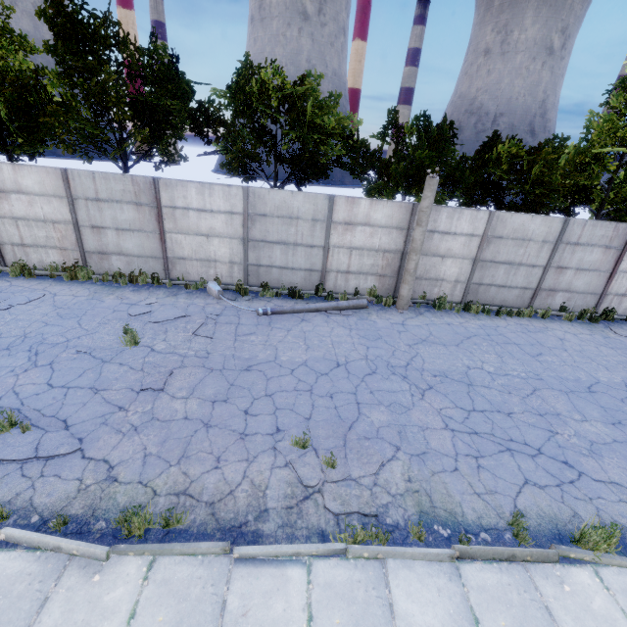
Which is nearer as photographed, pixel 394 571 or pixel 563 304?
pixel 394 571

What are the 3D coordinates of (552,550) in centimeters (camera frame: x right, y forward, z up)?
(338, 444, -335)

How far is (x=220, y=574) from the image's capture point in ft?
12.9

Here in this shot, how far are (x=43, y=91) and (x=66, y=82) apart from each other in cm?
292

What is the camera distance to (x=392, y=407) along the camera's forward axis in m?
7.00

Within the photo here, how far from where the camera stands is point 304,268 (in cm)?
1223

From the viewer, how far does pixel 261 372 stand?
7.66 meters

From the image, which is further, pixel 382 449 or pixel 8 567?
pixel 382 449

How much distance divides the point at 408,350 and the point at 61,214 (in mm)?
12766

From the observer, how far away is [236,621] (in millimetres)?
3521

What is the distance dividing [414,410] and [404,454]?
4.28 feet

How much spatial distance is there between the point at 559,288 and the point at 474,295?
3.52 m

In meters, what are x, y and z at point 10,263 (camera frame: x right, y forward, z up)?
(-11.48, 11.87, 1.91)

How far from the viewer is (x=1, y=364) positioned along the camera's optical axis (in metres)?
7.03

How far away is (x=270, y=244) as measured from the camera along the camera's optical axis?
38.7ft

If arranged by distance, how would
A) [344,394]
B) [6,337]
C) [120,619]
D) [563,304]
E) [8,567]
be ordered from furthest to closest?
[563,304] → [6,337] → [344,394] → [8,567] → [120,619]

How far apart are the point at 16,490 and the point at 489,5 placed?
329 ft

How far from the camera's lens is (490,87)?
67875 mm

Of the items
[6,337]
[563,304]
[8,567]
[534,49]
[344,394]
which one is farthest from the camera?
[534,49]

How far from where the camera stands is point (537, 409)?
7410 millimetres

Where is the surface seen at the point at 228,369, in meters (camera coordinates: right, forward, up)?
(-2.07, 7.64, -1.37)

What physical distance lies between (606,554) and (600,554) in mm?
236
